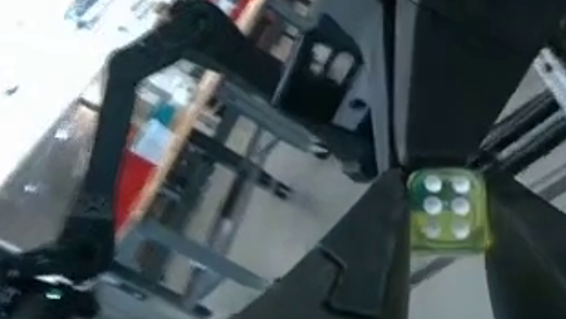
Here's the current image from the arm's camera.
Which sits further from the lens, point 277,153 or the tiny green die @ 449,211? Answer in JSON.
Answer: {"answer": "point 277,153"}
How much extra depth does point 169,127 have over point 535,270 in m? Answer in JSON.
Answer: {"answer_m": 3.79}
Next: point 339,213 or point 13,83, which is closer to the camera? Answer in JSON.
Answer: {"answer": "point 339,213"}
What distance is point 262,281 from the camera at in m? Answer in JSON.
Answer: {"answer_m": 3.61}
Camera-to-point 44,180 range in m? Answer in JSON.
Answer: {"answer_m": 4.40}
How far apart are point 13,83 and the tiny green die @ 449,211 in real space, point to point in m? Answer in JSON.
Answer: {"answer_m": 4.79}
